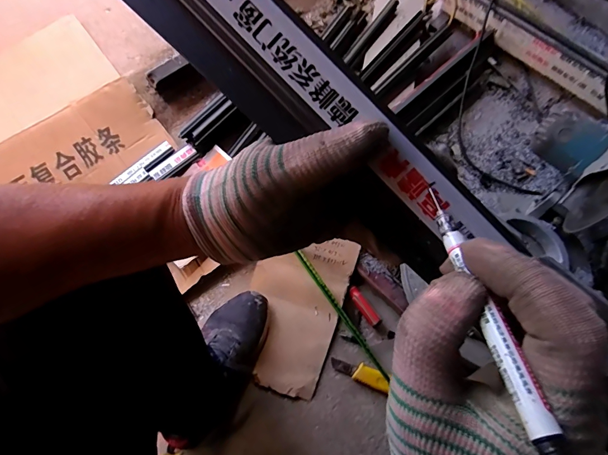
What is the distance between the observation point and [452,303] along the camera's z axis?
15.0 cm

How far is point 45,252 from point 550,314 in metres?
0.266

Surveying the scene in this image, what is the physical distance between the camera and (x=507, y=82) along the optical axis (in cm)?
87.1

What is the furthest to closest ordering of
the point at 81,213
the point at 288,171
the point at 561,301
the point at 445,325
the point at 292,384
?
the point at 292,384 > the point at 81,213 > the point at 288,171 > the point at 445,325 > the point at 561,301

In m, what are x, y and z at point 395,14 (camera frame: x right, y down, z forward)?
(0.238, -0.553, 0.927)

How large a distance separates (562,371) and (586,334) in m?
0.015

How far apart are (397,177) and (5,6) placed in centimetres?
127.4

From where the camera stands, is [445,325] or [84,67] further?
[84,67]

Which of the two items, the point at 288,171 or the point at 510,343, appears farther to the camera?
the point at 288,171

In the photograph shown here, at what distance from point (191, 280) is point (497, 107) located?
80.2 cm

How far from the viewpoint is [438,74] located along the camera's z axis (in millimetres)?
845

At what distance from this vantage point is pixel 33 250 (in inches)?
9.06

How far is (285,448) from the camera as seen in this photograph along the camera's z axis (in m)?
0.665

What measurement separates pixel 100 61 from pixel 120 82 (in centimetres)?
11.9

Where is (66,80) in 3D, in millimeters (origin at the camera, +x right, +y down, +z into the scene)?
(-565, -352, 895)

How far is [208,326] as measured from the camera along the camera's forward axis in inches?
27.24

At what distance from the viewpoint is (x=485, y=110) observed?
854mm

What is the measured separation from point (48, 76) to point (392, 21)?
2.803ft

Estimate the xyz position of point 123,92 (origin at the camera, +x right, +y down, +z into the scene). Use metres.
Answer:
(-0.411, -0.310, 0.854)

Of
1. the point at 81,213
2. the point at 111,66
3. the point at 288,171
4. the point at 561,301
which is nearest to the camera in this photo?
the point at 561,301

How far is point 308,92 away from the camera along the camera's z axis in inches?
8.22

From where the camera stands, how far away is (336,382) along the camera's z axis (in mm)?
688

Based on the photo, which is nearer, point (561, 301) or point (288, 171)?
point (561, 301)
